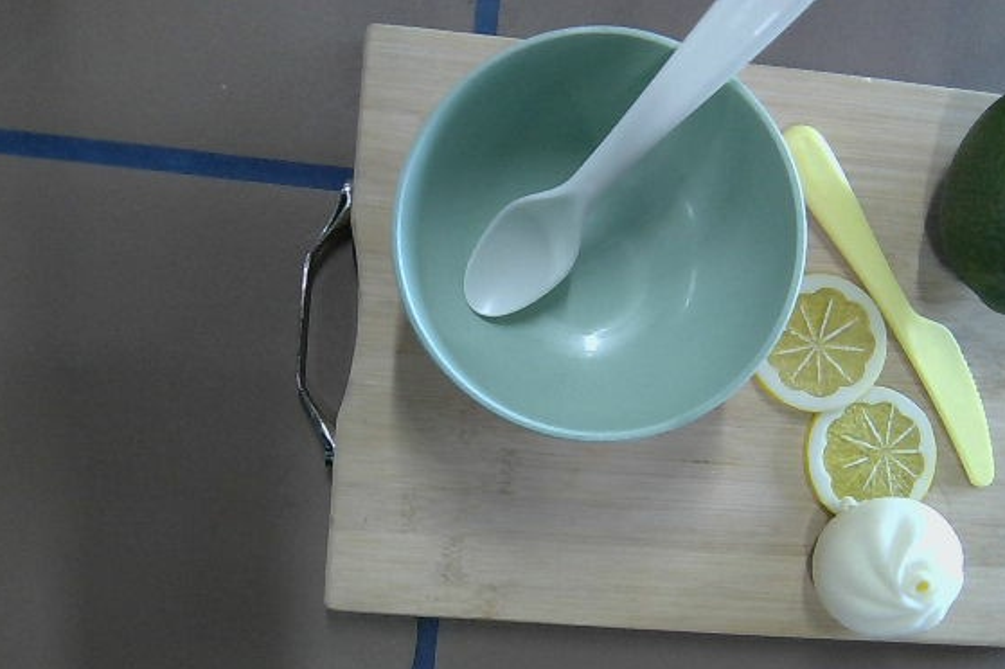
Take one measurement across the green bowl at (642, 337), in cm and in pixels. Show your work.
True span: about 13.7 cm
Opposite edges: (428, 125), (770, 347)
Span in the image = sqrt((770 - 428)^2 + (347 - 125)^2) = 408 px
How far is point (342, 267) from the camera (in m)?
0.35
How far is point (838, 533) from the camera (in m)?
0.34
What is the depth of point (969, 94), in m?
0.36
